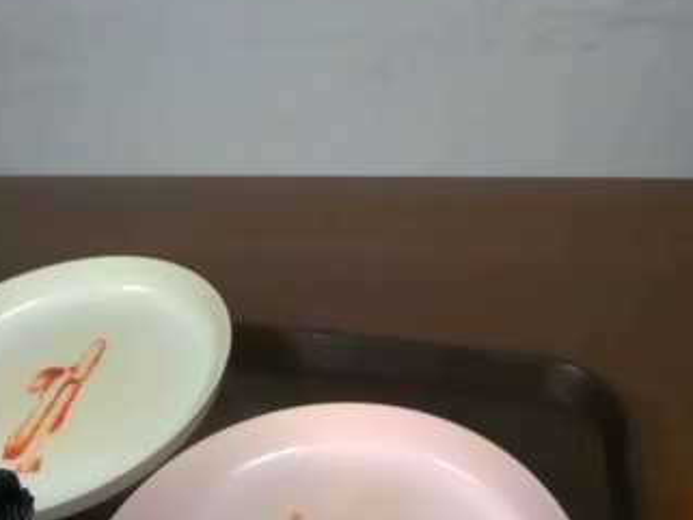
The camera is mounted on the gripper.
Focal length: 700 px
(1) i need the depth for the spot at (415,510)
Answer in centimetres. Round it. Answer in a sentence.
Solution: I'd estimate 30 cm.
(2) Looking at this photo, what's the depth of the spot at (253,139), in centimetres? Round it. Answer in a sentence.
Solution: It's 63 cm away.
(3) i need the depth for the spot at (601,156)
Answer in centimetres. Round it. Tell me briefly.
Solution: Somewhere near 59 cm.
(4) Looking at this photo, what's the depth of the spot at (7,247), in centimetres? Round it. Tell me briefly.
Solution: Looks like 55 cm.
(5) What's the range from the camera to the spot at (130,223), in centimetres? Round it. Answer in a sentence.
Solution: The depth is 58 cm.
(6) Tell me how far into the scene the spot at (327,100) sits, measured from the camera. Answer in centimetres. Round it. Answer in a sentence.
Solution: The spot at (327,100) sits about 60 cm away.
(7) Camera distance of the spot at (592,443), in centimetres? Round it. Tell me briefly.
Solution: Somewhere near 33 cm.
